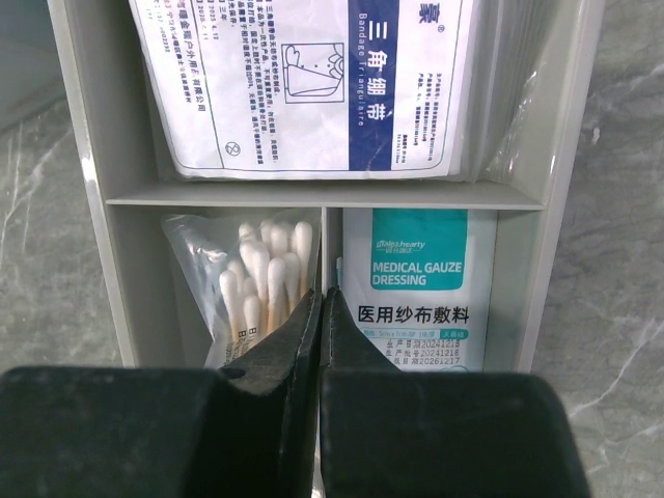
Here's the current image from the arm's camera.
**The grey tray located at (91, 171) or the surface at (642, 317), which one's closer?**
the grey tray located at (91, 171)

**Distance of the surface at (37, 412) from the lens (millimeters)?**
32 millimeters

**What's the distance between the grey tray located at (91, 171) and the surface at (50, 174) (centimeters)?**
32.1 centimeters

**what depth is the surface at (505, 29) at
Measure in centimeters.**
12.3 centimeters

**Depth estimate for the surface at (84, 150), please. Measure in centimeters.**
11.6 centimeters

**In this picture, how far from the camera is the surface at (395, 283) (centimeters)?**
15.5 centimeters

